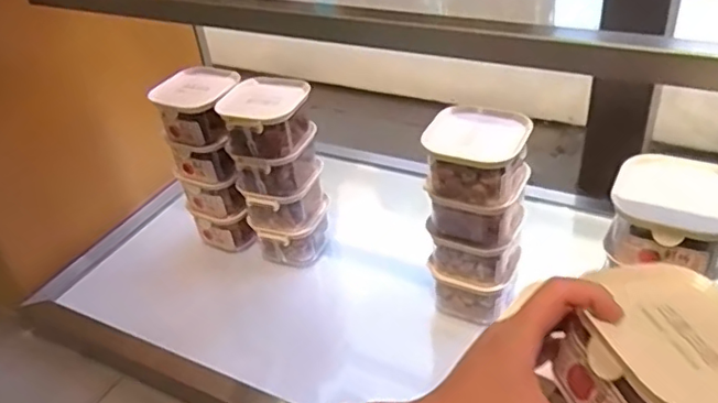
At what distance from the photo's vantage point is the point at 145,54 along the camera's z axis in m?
1.42

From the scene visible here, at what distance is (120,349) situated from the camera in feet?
3.00

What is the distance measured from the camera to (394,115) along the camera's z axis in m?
1.58

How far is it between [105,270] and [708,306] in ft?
3.06

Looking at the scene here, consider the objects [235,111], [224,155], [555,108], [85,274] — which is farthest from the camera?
[555,108]

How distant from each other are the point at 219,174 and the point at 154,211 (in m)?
0.27

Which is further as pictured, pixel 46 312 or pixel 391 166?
pixel 391 166

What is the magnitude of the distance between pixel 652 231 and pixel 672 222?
0.02m

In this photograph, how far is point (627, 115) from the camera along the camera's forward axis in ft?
3.60

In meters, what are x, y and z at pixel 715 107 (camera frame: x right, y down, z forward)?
(0.678, -0.179, 1.205)

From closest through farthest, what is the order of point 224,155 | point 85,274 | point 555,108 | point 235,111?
point 235,111 → point 224,155 → point 85,274 → point 555,108

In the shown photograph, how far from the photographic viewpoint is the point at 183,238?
1.11 m

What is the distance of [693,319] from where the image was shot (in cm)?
38.2

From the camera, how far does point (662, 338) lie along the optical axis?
0.37 m

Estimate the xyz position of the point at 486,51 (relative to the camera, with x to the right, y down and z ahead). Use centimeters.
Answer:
(10.2, -12.0, 50.7)

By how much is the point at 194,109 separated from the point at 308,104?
68.3 cm

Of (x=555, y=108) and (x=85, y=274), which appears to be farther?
(x=555, y=108)

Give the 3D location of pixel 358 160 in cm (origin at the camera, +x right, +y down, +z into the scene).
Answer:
(-0.1, -7.5, 115.5)

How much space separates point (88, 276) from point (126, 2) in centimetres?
53.5

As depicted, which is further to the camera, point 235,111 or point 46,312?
point 46,312

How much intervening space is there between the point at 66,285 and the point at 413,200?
0.60m

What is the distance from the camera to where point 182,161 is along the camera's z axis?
3.120ft

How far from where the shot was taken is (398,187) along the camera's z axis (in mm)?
1136
